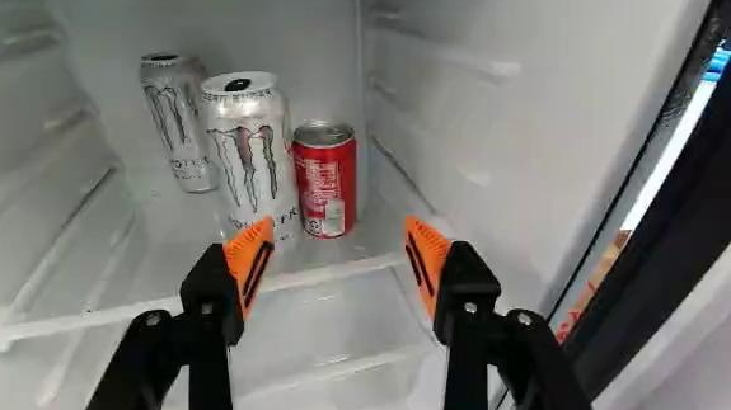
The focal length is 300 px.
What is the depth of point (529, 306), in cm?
21.0
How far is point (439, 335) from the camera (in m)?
0.133
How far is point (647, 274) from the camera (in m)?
0.144
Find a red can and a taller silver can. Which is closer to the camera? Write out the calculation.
Red can: pixel (327, 183), depth ≈ 26.4 cm
Taller silver can: pixel (252, 156), depth ≈ 22.0 cm
Compare the depths: 22.0 < 26.4
Closer to the camera: taller silver can
